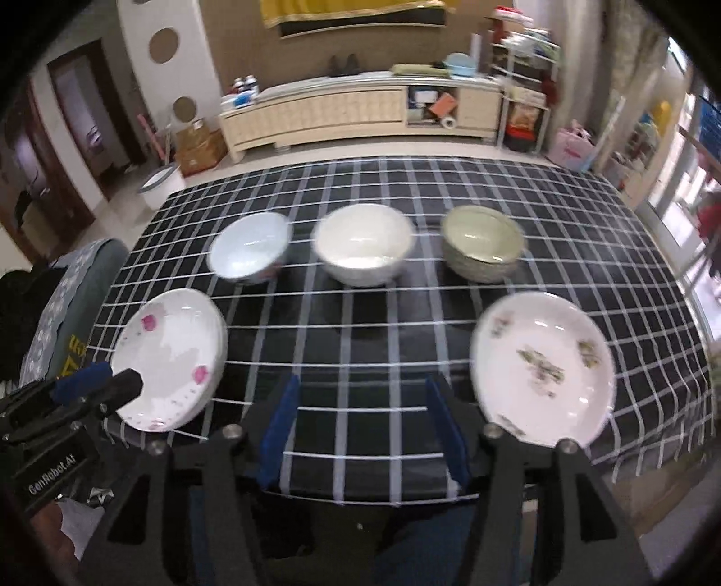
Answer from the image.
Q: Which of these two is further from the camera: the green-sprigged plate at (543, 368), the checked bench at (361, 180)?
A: the checked bench
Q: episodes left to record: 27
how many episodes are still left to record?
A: 27 episodes
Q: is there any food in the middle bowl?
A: No, the middle bowl is empty.
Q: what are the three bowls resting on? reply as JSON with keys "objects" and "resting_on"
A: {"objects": "three bowls", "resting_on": "table"}
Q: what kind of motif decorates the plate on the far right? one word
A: floral
